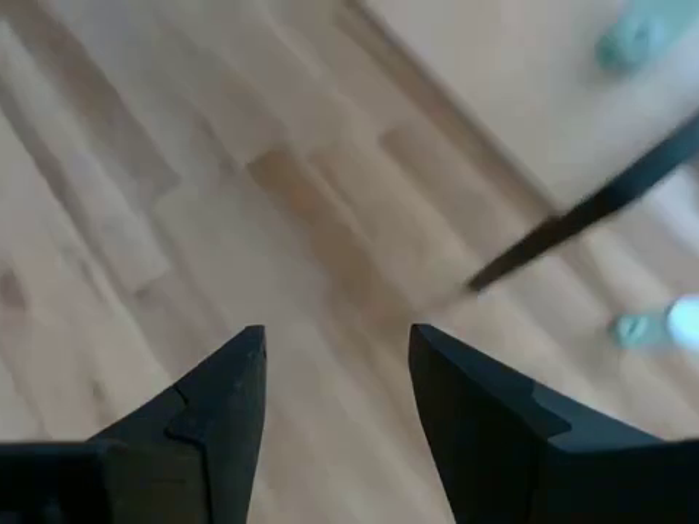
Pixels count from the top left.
What lateral offset separates the green bottle at (673,326) from the gripper's fingertips? Roughly is fine.
24 centimeters right
Along the approach vector, what's the offset from the TCP to the green bottle at (673,326)? Roughly is fine.
19 centimeters
